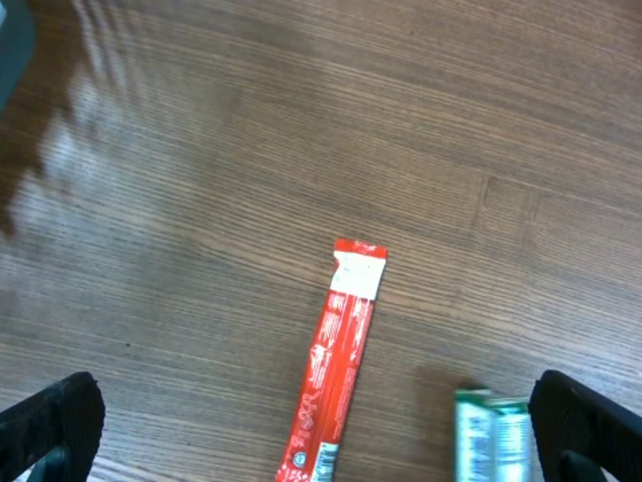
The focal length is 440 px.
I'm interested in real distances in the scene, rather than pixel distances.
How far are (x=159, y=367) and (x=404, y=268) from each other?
0.153m

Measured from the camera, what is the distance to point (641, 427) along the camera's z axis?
0.223 ft

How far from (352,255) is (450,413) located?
11.4 centimetres

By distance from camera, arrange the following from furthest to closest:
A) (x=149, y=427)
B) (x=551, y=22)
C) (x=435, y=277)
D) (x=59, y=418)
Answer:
(x=551, y=22), (x=435, y=277), (x=149, y=427), (x=59, y=418)

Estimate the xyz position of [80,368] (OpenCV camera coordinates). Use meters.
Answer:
(-0.132, 0.070, 0.236)

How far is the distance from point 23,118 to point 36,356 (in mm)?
134

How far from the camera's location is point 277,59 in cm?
26.7

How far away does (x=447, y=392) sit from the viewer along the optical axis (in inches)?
10.35

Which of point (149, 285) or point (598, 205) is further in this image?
point (598, 205)

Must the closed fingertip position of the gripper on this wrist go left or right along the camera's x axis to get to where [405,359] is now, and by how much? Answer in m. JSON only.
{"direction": "right", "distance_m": 0.052}

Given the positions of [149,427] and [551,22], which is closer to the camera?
[149,427]

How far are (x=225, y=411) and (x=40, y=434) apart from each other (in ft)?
0.595

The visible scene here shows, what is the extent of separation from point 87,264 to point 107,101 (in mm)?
95

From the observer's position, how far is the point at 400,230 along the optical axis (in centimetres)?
26.8

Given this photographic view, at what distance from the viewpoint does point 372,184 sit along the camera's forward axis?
10.55 inches

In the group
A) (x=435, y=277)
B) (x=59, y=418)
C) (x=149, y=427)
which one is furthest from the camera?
(x=435, y=277)

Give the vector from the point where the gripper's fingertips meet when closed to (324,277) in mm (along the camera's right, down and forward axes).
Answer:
(3, -12, 164)

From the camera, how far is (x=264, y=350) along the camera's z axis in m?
0.251

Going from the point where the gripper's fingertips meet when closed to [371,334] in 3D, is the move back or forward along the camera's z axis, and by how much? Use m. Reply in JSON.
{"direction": "forward", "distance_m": 0.165}

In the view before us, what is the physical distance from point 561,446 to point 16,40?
28.9 centimetres

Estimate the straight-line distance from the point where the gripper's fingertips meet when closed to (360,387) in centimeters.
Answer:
17.1

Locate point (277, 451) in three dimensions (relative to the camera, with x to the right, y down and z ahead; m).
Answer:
(-0.025, 0.120, 0.247)

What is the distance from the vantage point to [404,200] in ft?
0.885

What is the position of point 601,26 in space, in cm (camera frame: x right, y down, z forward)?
(19.5, -15.0, 30.0)

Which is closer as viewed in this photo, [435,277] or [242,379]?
[242,379]

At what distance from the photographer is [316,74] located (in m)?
0.270

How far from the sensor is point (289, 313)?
0.254 meters
